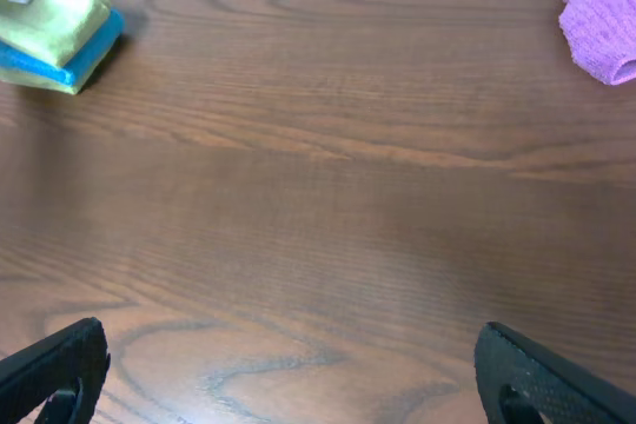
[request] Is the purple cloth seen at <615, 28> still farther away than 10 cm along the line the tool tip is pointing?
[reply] yes
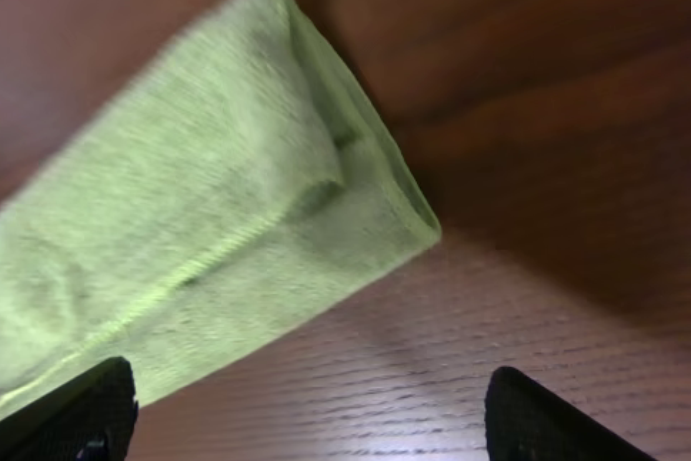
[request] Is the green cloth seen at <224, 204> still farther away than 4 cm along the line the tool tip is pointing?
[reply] yes
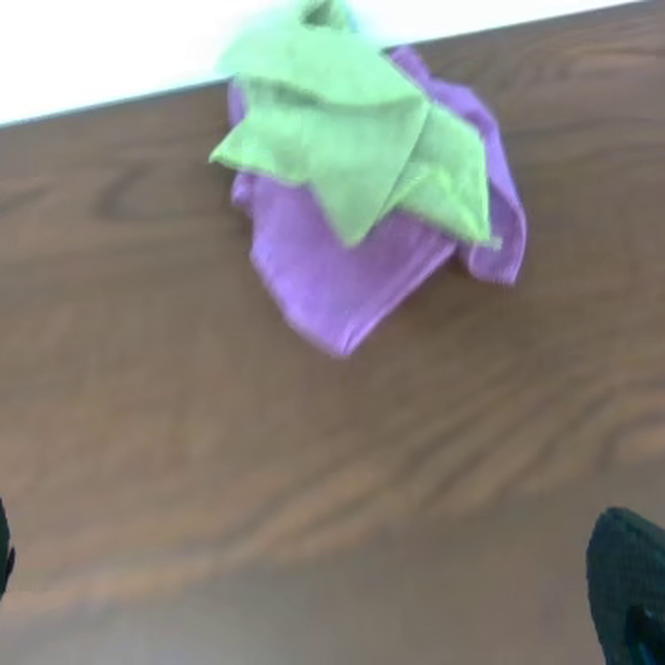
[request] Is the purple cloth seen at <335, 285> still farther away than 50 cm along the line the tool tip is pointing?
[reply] no
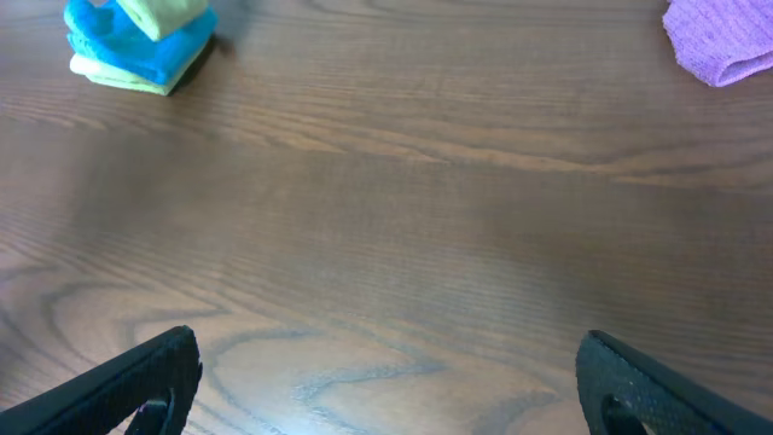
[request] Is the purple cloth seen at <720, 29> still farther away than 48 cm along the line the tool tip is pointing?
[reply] no
